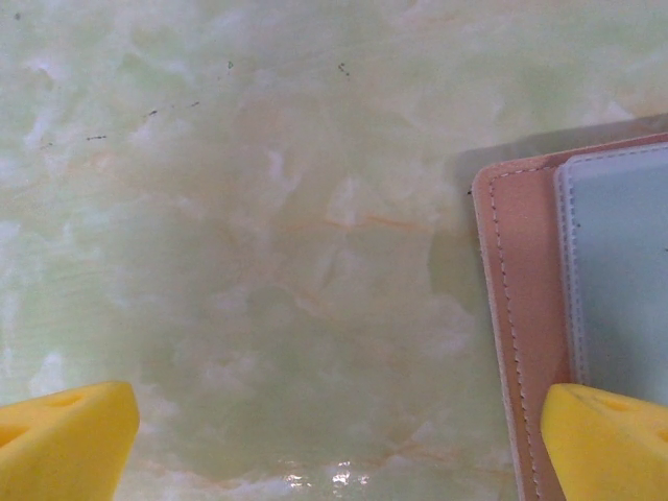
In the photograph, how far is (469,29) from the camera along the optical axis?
9.7 centimetres

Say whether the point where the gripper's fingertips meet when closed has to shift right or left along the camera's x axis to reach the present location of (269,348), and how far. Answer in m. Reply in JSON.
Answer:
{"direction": "left", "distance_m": 0.017}

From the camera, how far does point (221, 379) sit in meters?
0.105

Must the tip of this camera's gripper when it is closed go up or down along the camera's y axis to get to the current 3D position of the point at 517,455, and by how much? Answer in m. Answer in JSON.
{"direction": "down", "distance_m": 0.019}

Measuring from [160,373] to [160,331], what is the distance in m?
0.011

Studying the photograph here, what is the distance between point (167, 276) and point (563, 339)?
0.098 meters

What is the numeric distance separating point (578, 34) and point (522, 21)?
13mm

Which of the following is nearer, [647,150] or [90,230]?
[647,150]

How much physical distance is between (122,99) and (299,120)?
48mm

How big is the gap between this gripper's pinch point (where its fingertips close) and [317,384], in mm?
10

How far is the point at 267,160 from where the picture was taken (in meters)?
0.103

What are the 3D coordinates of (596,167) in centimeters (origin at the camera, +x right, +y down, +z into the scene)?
(5.8, -1.8, 8.9)

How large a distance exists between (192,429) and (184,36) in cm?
10.2

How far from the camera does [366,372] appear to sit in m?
0.101

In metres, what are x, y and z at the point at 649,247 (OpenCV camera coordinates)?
(0.068, 0.000, 0.088)

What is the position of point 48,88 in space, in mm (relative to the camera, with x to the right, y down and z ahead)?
(-77, -44, 109)

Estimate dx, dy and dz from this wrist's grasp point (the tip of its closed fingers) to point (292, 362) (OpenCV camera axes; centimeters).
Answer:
(-1.1, -0.2, 0.8)

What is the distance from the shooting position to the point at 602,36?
0.309 feet

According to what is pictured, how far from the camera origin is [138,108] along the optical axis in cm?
10.7

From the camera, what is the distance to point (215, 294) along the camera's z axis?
0.105 metres

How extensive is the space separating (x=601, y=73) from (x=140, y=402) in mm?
140

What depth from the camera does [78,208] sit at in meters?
0.109

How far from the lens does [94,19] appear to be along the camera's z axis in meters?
0.108
